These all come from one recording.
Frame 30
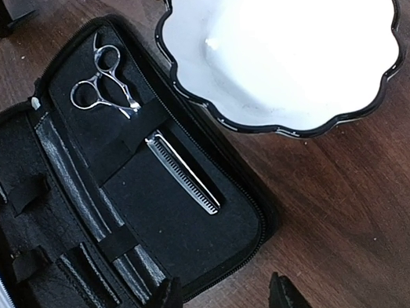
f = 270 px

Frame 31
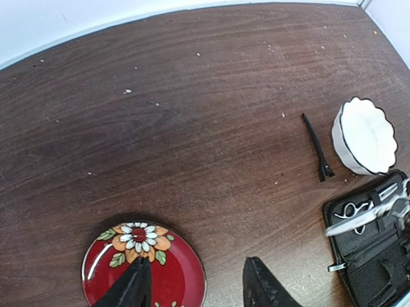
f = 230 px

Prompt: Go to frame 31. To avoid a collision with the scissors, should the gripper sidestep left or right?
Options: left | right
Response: left

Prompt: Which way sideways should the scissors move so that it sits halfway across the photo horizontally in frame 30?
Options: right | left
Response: right

